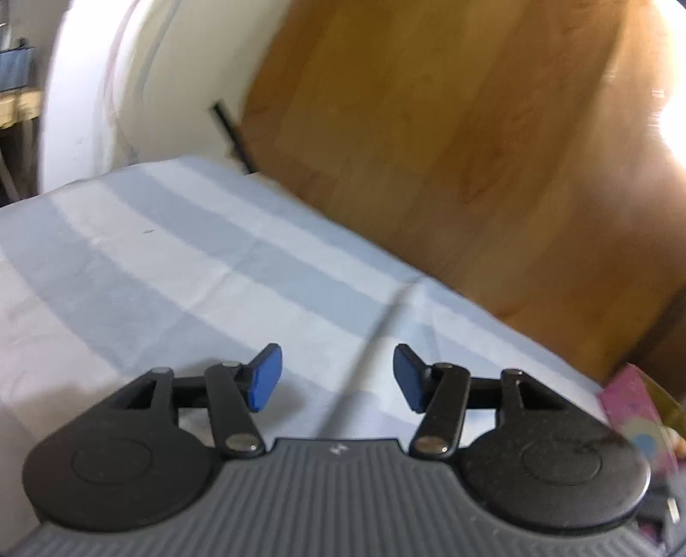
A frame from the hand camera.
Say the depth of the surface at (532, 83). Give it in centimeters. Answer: 24.1 centimeters
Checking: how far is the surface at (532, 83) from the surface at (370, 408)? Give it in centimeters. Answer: 33.9 centimeters
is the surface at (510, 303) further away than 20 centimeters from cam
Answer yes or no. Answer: Yes
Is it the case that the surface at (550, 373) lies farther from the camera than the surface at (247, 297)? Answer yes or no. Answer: Yes
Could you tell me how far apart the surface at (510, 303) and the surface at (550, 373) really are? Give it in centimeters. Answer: 10.8 centimeters
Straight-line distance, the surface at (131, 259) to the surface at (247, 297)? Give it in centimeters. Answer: 8.7 centimeters
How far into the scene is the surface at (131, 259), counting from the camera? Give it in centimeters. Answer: 18.6 centimeters
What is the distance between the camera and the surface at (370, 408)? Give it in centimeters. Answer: 17.8 centimeters
